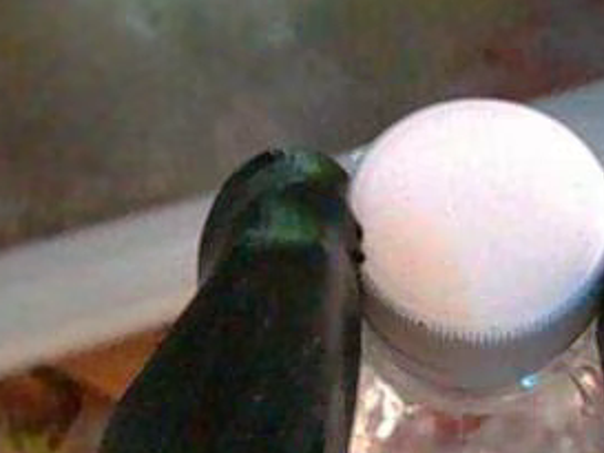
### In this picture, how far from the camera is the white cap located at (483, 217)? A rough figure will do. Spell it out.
eighty-eight millimetres

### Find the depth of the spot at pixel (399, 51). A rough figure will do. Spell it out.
three hundred ten millimetres

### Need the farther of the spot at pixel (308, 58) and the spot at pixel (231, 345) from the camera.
the spot at pixel (308, 58)

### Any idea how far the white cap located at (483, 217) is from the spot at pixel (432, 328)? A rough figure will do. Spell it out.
thirteen millimetres

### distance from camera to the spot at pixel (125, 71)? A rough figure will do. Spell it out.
three hundred eleven millimetres

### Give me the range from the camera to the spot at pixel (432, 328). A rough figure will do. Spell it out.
eighty-four millimetres

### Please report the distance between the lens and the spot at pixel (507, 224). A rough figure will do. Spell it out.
eighty-eight millimetres

